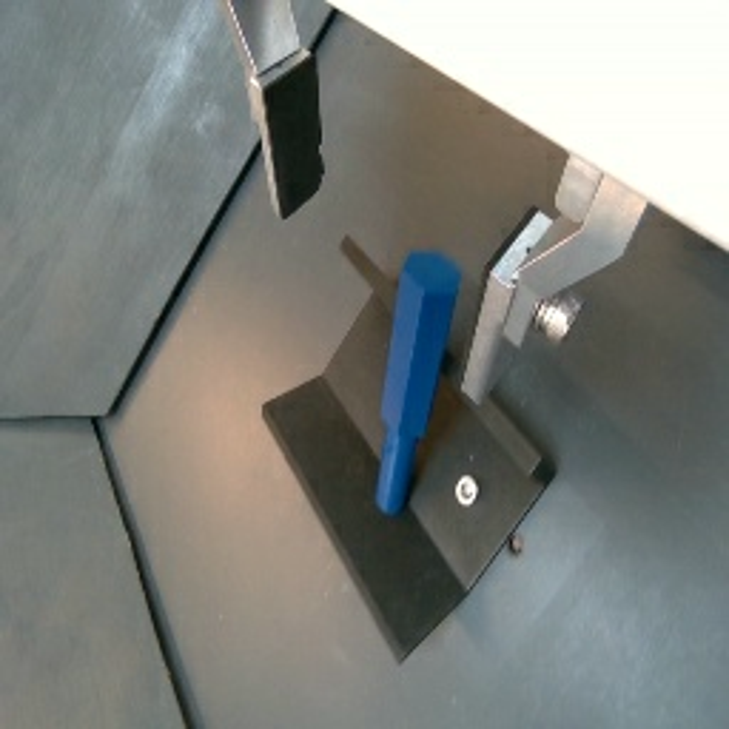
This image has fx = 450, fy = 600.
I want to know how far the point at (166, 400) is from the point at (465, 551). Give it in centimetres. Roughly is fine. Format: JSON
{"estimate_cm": 24}
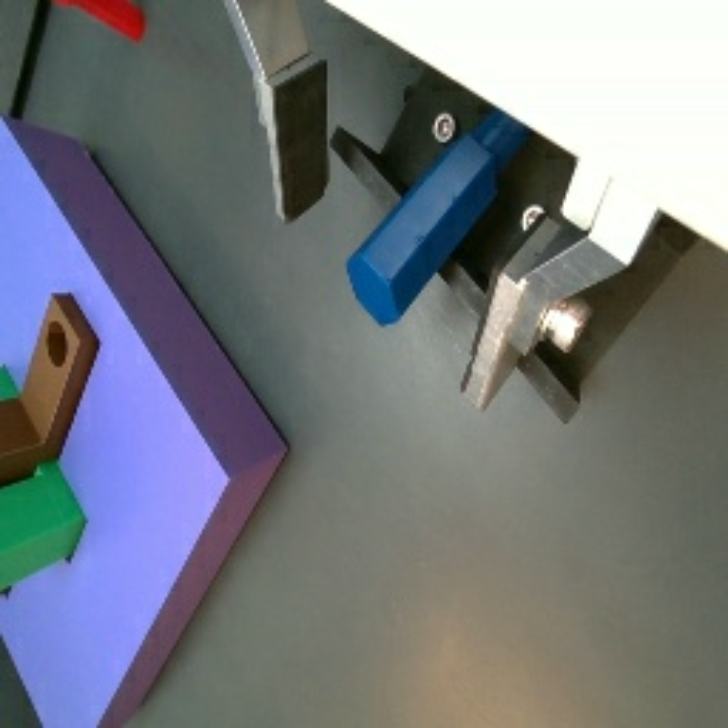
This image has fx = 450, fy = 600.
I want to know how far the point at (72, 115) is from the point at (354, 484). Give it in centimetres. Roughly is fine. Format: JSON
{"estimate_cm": 29}
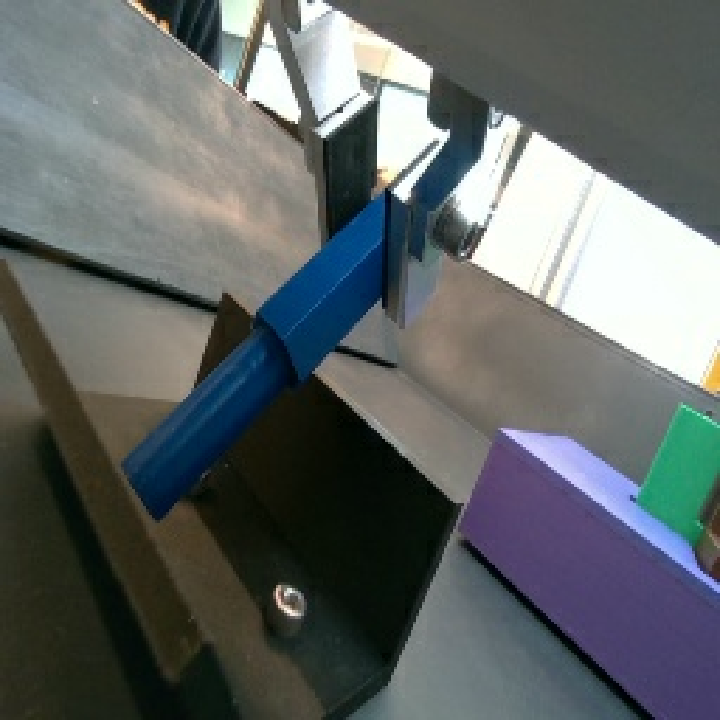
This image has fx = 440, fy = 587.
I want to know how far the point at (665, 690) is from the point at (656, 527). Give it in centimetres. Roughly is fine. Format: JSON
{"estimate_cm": 7}
